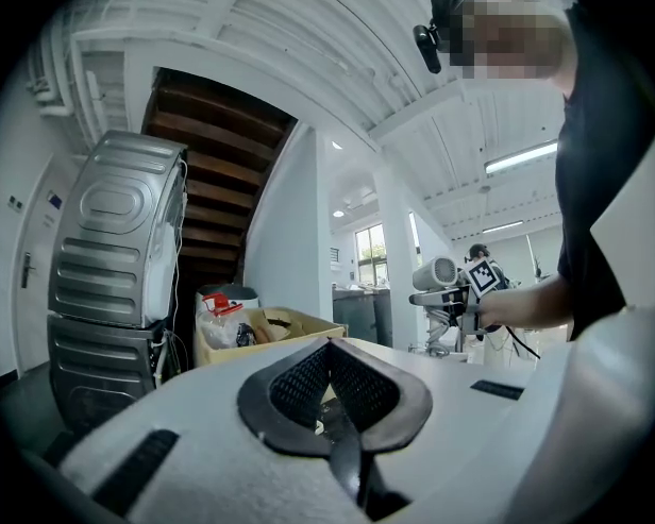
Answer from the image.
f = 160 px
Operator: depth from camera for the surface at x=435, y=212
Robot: 311 cm
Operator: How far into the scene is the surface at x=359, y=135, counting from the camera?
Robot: 124 cm
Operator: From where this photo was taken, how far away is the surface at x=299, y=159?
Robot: 131 cm
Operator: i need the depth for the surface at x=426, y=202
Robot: 275 cm
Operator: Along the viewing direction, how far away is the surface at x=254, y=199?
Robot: 161 cm
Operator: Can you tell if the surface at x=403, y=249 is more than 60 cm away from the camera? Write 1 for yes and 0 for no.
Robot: 1
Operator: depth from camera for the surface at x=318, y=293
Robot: 90 cm
